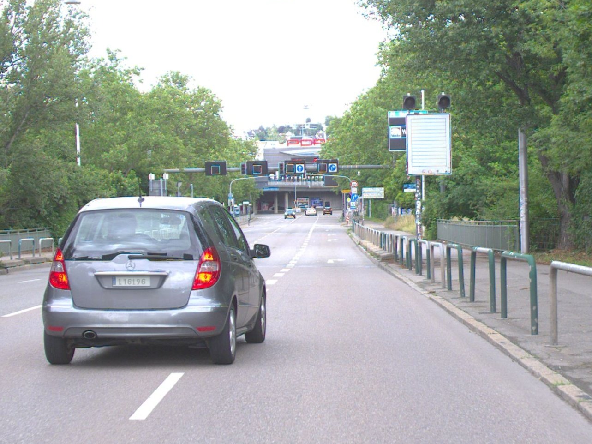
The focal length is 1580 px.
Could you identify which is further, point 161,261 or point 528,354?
point 528,354

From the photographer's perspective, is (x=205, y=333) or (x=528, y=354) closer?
(x=205, y=333)

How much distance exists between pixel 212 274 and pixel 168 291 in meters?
0.43

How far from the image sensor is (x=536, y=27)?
44030mm

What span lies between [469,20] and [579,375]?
3848 centimetres

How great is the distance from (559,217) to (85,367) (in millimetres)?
39147

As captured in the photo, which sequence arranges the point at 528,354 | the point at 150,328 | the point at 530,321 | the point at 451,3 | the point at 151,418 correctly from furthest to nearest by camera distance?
the point at 451,3 > the point at 530,321 > the point at 528,354 > the point at 150,328 > the point at 151,418

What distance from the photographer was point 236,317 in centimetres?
1428

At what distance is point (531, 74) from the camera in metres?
46.3

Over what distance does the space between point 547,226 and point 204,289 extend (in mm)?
39182

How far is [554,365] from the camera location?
14376mm

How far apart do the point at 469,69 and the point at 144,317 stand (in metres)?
33.1

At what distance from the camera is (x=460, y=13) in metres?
45.8

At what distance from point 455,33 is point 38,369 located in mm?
32186

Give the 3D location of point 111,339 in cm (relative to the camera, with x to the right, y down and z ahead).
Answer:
(-158, 100, 1358)

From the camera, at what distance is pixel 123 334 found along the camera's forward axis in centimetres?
1348

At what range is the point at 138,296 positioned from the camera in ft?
44.6

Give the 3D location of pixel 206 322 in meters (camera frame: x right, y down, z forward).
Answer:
(-0.76, 0.85, 13.50)

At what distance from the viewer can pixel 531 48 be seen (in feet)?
144

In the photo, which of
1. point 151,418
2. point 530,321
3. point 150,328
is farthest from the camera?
point 530,321

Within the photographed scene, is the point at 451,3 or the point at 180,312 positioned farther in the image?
the point at 451,3

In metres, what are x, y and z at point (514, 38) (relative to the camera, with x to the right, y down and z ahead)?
(6.29, -5.24, 45.30)

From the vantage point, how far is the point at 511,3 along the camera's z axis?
4372 cm
